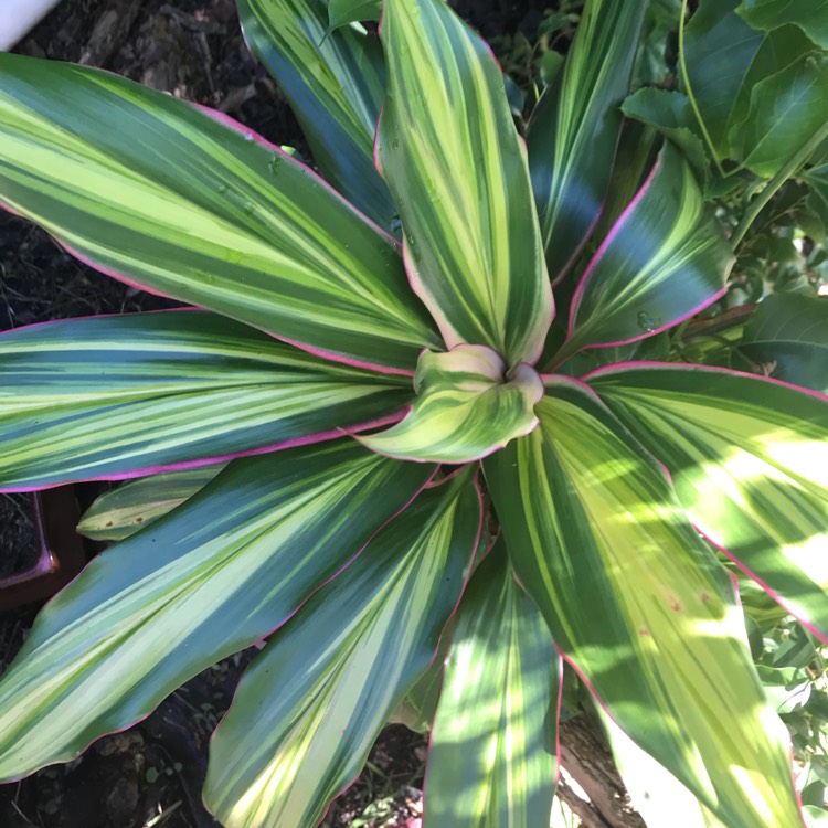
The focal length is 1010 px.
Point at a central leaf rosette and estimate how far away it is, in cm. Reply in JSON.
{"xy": [463, 409], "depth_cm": 61.1}
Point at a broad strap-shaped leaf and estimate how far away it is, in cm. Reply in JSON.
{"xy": [651, 262], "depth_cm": 66.2}
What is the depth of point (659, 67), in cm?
77.6
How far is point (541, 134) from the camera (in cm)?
74.6
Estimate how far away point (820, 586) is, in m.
0.58
